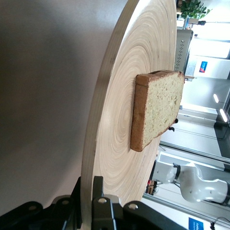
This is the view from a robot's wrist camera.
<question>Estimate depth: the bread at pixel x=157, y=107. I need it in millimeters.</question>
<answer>259 millimeters</answer>
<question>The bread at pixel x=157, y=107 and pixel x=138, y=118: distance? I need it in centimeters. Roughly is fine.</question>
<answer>4 centimeters</answer>
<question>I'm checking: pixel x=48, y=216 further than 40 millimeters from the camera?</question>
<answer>yes</answer>
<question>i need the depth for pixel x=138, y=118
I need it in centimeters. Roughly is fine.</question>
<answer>24 centimeters</answer>
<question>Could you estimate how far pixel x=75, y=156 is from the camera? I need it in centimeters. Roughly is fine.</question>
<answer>38 centimeters</answer>
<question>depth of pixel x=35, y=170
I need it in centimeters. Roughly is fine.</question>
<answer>26 centimeters</answer>
